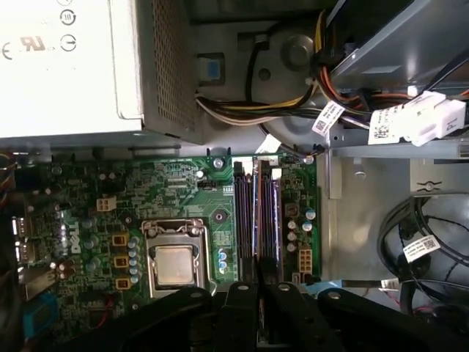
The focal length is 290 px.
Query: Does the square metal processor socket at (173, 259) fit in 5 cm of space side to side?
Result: Yep
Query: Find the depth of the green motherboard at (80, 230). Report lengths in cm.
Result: 24.0 cm
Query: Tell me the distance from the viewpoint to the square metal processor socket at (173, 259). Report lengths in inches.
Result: 9.3 in
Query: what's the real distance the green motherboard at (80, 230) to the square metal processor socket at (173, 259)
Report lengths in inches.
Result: 3.2 in
